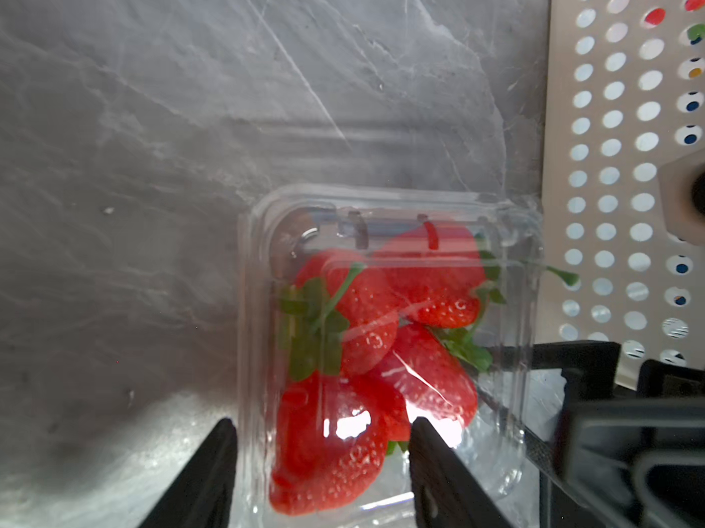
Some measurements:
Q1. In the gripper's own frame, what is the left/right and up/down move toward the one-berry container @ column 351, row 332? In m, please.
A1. 0.007m right and 0.023m up

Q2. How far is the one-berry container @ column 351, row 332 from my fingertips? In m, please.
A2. ~0.028m

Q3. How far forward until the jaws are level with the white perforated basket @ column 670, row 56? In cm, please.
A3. ~12.4cm

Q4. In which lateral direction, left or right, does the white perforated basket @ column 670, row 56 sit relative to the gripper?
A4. right

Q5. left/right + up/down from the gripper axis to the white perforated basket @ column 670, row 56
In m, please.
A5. 0.168m right and 0.091m up

